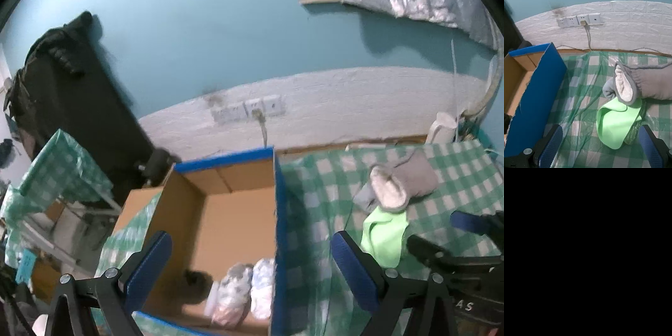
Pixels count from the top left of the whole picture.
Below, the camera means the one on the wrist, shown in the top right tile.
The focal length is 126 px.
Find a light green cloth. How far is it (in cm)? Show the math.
Location: (616, 123)
Edge pixels: (602, 105), (630, 127)
Apparent span = sqrt((630 - 602)**2 + (127 - 105)**2) = 36 px
Actual span ~ 7.6 cm
Depth = focal length * actual span / apparent span = 126 * 7.6 / 36 = 26.6 cm
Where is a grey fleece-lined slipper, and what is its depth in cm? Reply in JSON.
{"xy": [657, 82], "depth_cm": 23.1}
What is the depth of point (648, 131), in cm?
9.8
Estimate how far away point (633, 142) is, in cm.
24.9
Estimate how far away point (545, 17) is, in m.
0.756
